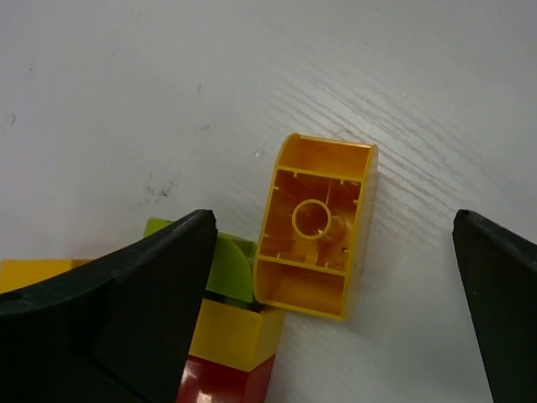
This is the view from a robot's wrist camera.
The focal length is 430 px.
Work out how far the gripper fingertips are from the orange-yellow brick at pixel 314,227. approximately 0.007m
